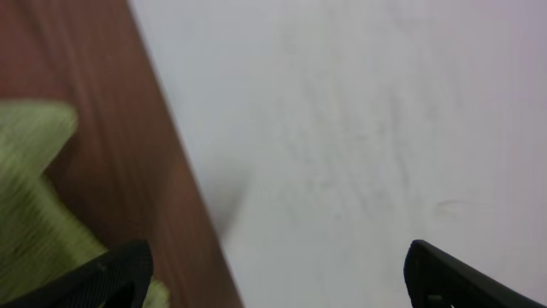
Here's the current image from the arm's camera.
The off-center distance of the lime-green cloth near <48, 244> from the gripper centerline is 91 millimeters left.
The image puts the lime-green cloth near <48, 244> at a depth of 111 millimeters.
